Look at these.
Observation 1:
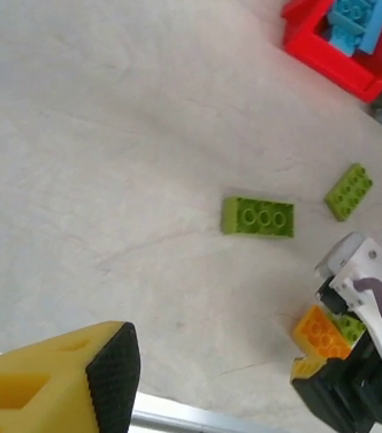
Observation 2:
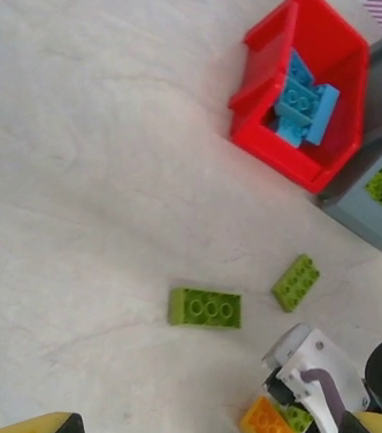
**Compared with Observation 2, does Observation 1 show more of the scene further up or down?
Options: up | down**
down

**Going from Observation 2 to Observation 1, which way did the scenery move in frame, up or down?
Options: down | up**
up

